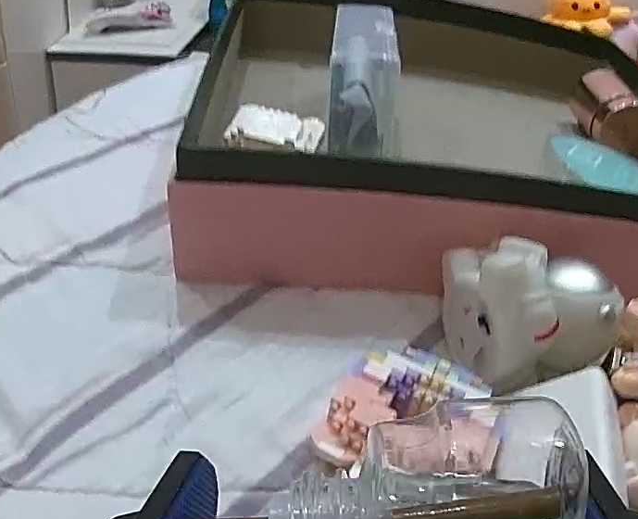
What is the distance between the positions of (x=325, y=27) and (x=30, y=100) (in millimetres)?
909

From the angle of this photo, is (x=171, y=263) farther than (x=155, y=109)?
No

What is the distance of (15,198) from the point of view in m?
0.247

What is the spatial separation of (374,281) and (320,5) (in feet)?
0.774

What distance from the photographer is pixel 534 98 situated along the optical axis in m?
0.388

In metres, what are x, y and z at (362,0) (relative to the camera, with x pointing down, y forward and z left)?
(-0.181, 0.369, -0.027)

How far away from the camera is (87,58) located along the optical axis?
105.4 centimetres

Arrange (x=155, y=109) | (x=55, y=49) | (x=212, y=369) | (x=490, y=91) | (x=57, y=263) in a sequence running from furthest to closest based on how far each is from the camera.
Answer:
(x=55, y=49)
(x=490, y=91)
(x=155, y=109)
(x=57, y=263)
(x=212, y=369)

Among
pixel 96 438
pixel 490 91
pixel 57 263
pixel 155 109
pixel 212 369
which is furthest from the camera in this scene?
pixel 490 91

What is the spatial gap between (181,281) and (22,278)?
68mm

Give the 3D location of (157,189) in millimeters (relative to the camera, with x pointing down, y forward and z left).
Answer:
(-34, 262, 76)

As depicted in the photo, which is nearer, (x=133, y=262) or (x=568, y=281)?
(x=568, y=281)

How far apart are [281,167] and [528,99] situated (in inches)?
10.41

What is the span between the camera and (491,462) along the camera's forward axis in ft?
0.340

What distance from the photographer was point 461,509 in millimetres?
94

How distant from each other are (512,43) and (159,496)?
1.301ft

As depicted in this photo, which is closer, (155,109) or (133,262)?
(133,262)

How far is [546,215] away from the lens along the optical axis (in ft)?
0.673

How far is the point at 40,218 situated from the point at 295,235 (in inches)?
4.82

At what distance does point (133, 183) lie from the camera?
264 millimetres

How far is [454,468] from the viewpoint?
0.342 feet

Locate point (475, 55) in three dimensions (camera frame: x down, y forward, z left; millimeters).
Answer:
(-154, 394, -112)

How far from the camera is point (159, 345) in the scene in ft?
0.641
